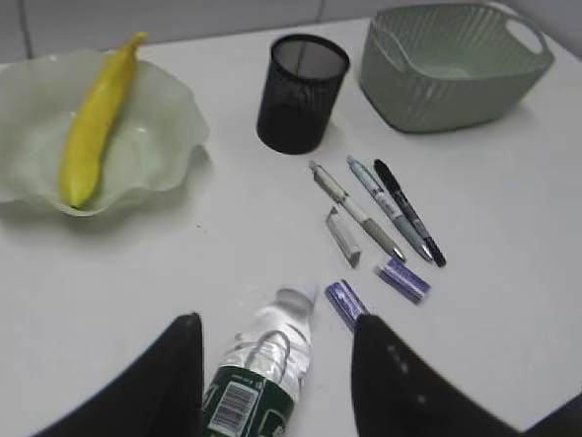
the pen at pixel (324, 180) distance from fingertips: 0.404 meters
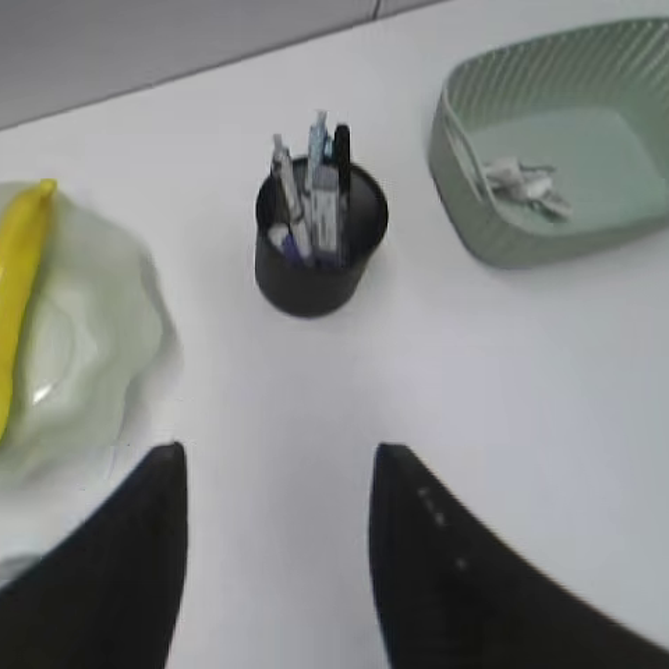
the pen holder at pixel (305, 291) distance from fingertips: 0.327 meters
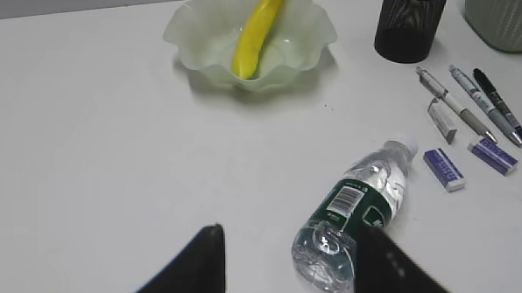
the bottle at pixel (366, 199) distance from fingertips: 0.230 meters
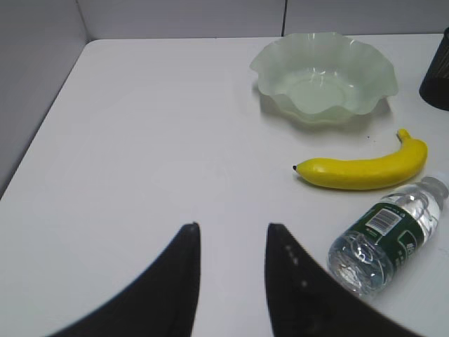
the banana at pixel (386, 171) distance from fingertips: 0.350 meters
